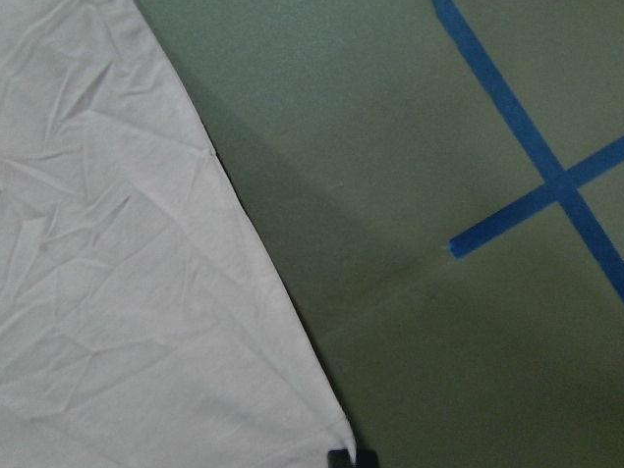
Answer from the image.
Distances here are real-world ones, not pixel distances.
- Judging from the image, how far is the spot at pixel (x=230, y=134) from the spot at pixel (x=416, y=288)?
- 12.1 centimetres
- Say how far the spot at pixel (x=129, y=293) is from the spot at pixel (x=319, y=202).
- 11.1 centimetres
- So how far away from us is the spot at pixel (x=230, y=134) in this picture?
- 23.4 centimetres
- Distance of the spot at pixel (x=319, y=202) from the lens?
- 22.7 centimetres
